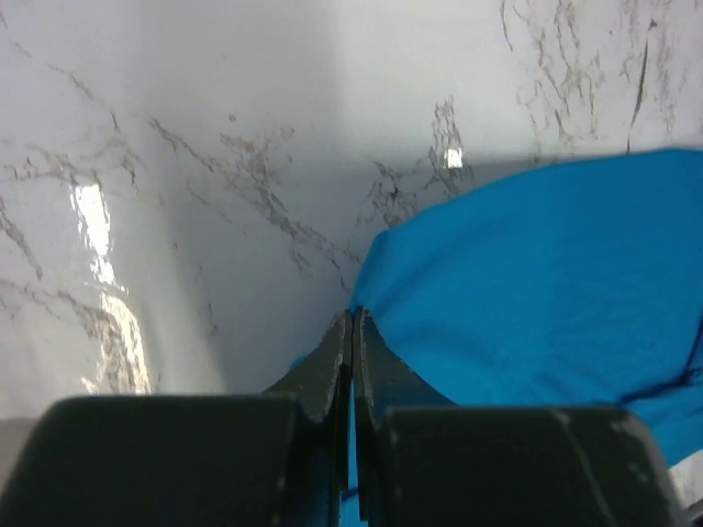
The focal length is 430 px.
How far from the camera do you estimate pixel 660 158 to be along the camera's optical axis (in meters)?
0.306

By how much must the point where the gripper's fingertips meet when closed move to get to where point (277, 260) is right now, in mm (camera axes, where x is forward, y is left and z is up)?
(65, 38, 21)

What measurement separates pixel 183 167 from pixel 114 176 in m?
0.027

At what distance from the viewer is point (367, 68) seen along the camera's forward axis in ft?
0.668

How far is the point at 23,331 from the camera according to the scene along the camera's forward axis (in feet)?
0.585

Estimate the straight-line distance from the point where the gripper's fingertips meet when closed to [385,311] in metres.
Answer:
0.104

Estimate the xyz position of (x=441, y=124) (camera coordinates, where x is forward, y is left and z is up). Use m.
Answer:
(0.229, -0.044, 0.075)

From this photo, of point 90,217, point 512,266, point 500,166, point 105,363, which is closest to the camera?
point 90,217

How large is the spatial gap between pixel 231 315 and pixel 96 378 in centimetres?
6.6

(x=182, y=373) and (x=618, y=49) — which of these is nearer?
(x=182, y=373)

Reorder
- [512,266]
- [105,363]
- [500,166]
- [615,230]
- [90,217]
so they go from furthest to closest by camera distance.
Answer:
[615,230]
[512,266]
[500,166]
[105,363]
[90,217]

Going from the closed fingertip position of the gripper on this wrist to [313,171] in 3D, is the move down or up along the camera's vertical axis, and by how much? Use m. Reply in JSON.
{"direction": "up", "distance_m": 0.064}

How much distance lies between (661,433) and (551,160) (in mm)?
330

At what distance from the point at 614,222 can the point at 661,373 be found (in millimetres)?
186

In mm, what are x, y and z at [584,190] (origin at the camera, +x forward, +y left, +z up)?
(285, -151, 50)

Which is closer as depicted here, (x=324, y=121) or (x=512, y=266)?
(x=324, y=121)

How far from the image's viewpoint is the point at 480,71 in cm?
22.9

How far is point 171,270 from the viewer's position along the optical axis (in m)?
0.196

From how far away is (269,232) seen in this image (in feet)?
0.684

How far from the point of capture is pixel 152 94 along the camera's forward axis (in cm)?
17.2

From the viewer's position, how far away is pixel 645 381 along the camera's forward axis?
389 millimetres

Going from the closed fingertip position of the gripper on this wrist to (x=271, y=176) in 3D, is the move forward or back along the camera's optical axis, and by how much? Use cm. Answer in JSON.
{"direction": "forward", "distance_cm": 5.2}

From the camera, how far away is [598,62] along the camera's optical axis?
0.852ft

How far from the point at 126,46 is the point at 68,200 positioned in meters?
0.065

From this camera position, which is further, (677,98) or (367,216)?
(677,98)

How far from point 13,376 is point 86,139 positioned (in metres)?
0.106

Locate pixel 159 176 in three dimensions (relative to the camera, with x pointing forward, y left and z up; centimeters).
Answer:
(18.2, 8.4, 3.8)
